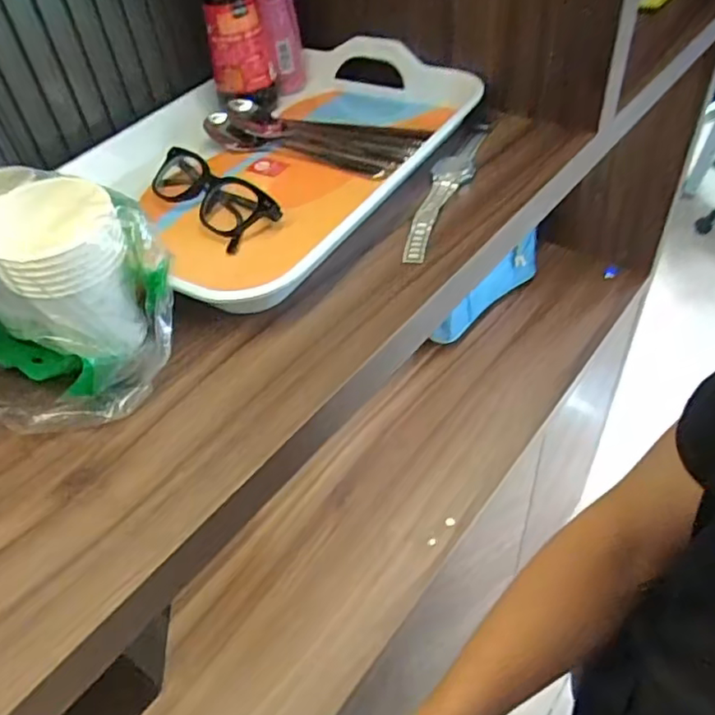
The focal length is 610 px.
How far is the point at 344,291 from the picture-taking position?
16.66 inches

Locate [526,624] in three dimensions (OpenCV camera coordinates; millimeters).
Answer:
(122, 193, 441)

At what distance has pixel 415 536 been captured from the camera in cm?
75.4

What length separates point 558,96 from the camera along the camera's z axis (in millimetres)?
529

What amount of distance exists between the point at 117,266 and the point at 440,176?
0.280 m

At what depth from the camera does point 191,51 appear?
0.588 metres

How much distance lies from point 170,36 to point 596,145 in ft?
1.305

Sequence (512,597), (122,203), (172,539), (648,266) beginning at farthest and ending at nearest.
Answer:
1. (648,266)
2. (512,597)
3. (122,203)
4. (172,539)

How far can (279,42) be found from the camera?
60.8 cm

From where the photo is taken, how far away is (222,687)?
63.8 cm

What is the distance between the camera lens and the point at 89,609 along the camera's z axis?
0.283 metres

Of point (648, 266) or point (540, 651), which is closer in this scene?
point (540, 651)

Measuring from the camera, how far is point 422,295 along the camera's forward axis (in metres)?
0.412

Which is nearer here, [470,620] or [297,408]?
[297,408]

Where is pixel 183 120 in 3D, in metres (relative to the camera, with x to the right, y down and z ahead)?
(-0.165, -0.225, 0.579)

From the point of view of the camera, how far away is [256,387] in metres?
0.370

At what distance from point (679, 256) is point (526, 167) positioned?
1.926m

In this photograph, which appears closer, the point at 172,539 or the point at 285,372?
the point at 172,539

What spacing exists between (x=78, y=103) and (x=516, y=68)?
386 mm

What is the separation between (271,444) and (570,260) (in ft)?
2.694

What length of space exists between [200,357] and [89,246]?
0.101 metres

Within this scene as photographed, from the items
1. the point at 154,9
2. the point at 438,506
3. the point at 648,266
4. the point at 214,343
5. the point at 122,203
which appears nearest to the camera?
the point at 122,203

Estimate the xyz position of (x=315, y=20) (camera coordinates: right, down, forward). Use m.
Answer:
(-0.043, -0.353, 0.637)
